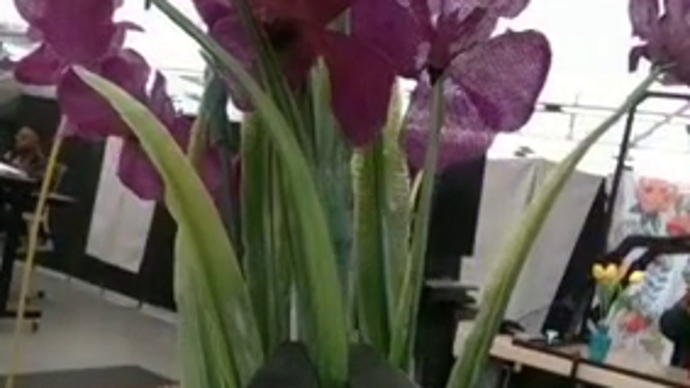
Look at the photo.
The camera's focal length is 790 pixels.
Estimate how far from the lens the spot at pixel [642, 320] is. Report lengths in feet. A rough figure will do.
Approx. 10 feet
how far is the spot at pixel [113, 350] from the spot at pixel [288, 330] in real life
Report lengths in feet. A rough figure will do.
Approx. 16 feet
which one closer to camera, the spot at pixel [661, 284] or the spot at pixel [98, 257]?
The spot at pixel [661, 284]
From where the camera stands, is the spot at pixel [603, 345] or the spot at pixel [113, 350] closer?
The spot at pixel [603, 345]
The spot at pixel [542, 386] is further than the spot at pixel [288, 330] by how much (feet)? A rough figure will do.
Approx. 9 feet
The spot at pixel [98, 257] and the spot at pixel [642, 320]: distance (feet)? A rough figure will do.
Approx. 13 feet
